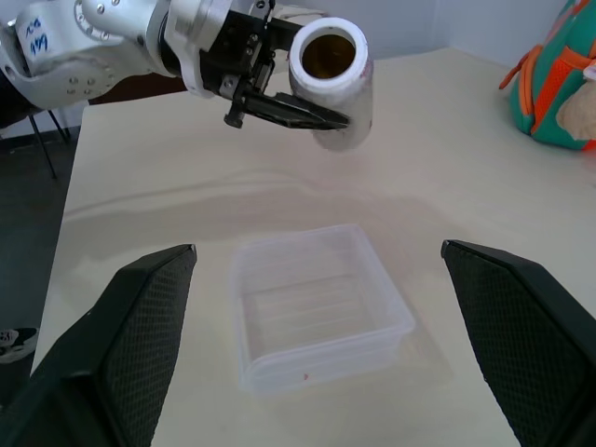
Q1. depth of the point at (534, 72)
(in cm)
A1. 45.6

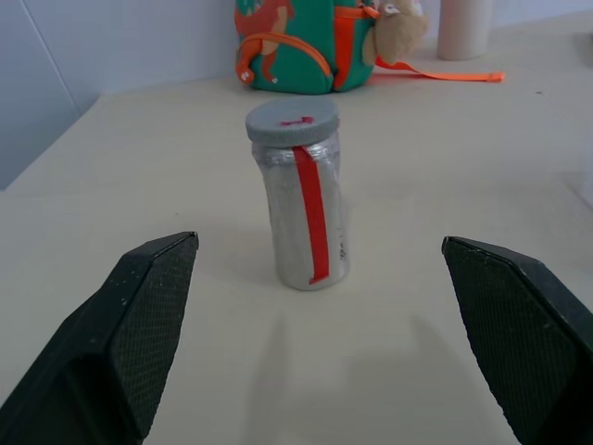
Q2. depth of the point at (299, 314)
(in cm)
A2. 21.1

